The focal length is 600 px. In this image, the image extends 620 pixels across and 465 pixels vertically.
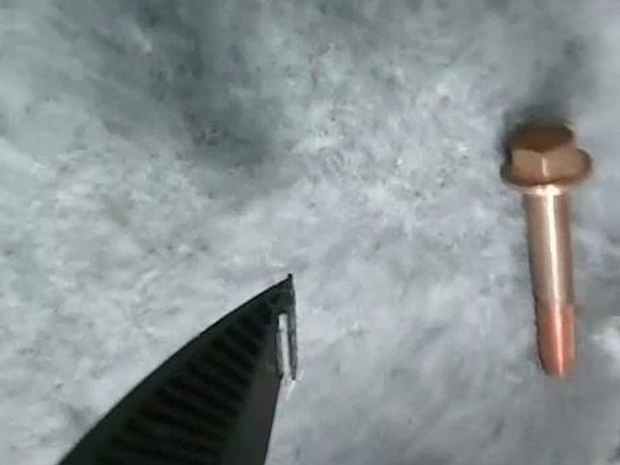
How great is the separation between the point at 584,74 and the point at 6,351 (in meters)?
0.151

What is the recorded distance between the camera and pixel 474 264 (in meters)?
0.159

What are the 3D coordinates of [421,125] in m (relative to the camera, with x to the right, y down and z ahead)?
(0.026, -0.025, 0.141)

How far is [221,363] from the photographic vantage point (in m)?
0.108

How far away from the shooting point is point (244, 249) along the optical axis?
144 millimetres

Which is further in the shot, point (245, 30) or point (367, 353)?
point (367, 353)

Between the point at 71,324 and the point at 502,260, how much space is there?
10.9cm

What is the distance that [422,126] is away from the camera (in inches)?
5.55

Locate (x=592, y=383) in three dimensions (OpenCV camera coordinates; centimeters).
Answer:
(8.6, 4.6, 18.5)

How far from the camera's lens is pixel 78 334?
5.65 inches

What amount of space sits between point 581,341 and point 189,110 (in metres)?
0.130

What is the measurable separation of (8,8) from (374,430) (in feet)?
0.450

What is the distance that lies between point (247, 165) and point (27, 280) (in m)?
0.054

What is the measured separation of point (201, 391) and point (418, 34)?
88mm

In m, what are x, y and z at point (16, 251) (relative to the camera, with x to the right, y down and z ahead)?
(-0.063, 0.004, 0.133)

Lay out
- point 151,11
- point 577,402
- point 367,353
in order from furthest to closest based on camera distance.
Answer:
point 577,402 → point 367,353 → point 151,11

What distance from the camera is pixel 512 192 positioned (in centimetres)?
15.3

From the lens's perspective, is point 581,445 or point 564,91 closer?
point 564,91

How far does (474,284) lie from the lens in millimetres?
161

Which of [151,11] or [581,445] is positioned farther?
[581,445]

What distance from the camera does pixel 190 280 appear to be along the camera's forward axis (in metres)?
0.144

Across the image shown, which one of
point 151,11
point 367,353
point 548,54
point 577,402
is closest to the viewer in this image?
point 151,11

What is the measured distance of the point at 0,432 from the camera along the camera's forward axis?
0.149 meters
